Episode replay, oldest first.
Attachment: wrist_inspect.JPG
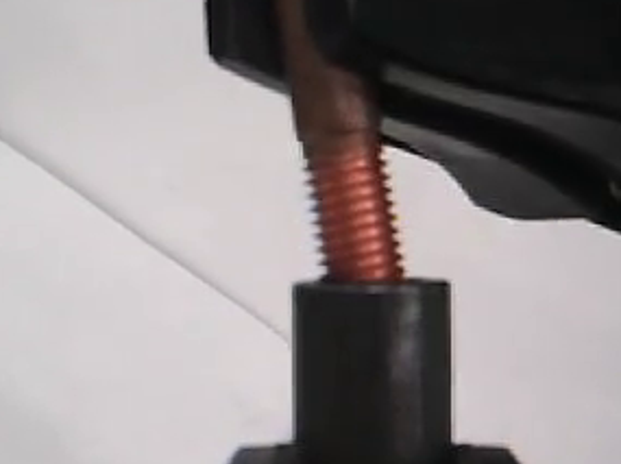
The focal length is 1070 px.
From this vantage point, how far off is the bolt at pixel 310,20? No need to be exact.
12 cm.
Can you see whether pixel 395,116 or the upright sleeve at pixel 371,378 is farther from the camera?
The farther one is pixel 395,116.
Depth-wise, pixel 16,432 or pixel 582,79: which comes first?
Pixel 582,79, by the look of it.
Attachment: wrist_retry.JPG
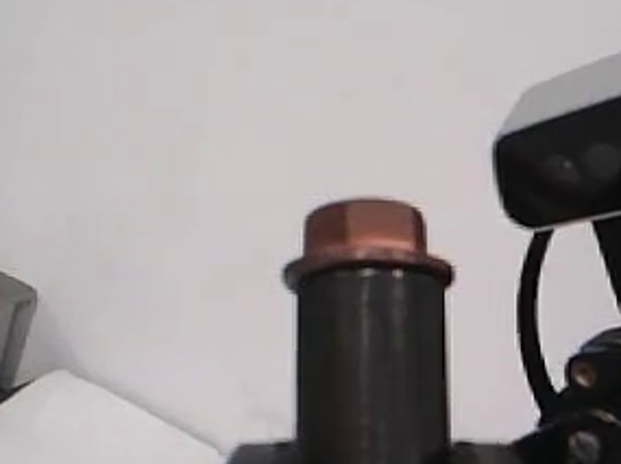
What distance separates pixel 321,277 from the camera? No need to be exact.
About 12 cm.
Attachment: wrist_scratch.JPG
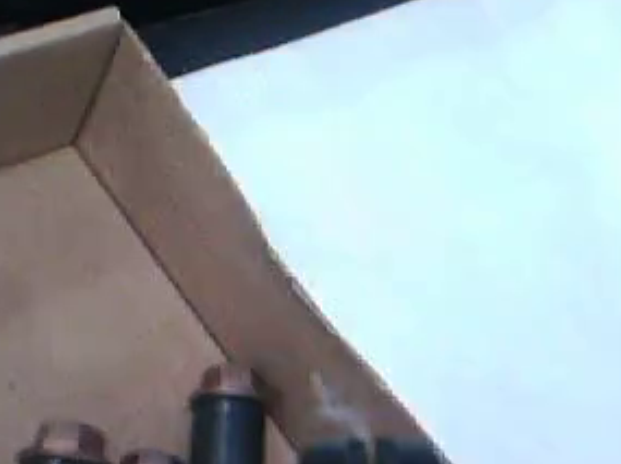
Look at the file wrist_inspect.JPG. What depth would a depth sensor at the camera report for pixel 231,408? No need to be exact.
Somewhere near 67 cm.
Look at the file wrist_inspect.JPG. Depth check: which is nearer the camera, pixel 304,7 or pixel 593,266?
The nearer one is pixel 304,7.
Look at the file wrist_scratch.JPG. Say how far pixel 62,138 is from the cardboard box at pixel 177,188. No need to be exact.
About 4 cm.
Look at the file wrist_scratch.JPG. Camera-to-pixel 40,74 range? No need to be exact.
Somewhere near 23 cm.
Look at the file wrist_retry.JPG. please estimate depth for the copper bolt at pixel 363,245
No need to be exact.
I'd estimate 12 cm.
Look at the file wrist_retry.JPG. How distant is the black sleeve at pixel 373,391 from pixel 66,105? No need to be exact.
72 cm or so.
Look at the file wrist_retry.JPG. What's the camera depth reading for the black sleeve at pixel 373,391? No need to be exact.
It's about 12 cm away.
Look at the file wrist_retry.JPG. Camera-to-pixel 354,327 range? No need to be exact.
Depth: 12 cm.
